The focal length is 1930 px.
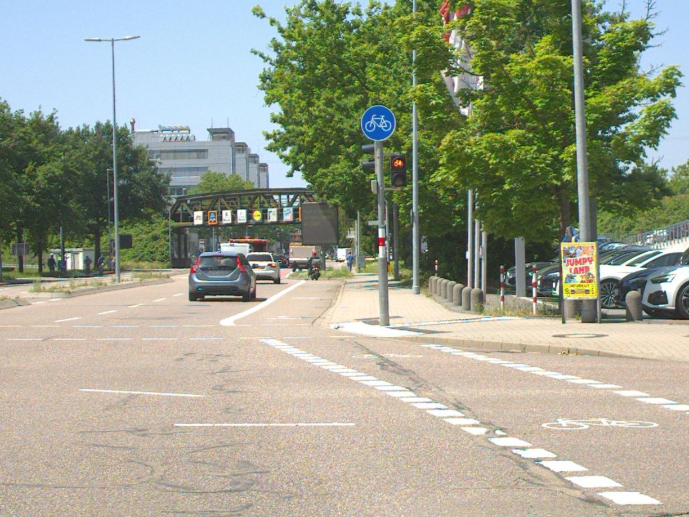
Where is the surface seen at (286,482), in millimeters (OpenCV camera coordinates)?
(-347, 1341, 11617)

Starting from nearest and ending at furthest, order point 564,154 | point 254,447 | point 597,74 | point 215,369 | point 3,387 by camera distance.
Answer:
1. point 254,447
2. point 3,387
3. point 215,369
4. point 597,74
5. point 564,154

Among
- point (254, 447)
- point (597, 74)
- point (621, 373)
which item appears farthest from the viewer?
point (597, 74)

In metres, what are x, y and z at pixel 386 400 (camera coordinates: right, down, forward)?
(0.38, 1.25, 17.20)

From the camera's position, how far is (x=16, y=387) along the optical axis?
19244mm

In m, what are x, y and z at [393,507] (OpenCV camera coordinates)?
(0.27, 1.34, 10.49)

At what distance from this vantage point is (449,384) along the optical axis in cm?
1883

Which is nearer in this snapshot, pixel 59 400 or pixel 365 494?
pixel 365 494

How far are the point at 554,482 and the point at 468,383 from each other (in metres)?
7.53

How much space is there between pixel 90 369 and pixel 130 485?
10577mm

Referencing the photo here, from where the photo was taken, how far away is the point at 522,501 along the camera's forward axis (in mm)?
10813

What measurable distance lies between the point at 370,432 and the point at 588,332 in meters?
13.4

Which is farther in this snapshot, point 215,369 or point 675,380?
point 215,369

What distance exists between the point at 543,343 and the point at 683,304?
7.38 meters

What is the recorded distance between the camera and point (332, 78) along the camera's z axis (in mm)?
65748

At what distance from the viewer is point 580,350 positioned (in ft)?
81.0

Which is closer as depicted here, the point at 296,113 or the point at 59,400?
the point at 59,400

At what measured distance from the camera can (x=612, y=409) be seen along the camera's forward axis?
1614 cm

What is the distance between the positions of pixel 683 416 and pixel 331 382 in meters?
4.98

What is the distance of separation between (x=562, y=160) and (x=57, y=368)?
1281 centimetres

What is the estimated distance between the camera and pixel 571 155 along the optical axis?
33029 mm

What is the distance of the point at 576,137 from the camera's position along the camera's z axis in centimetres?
3465

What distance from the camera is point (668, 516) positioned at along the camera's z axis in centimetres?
1026
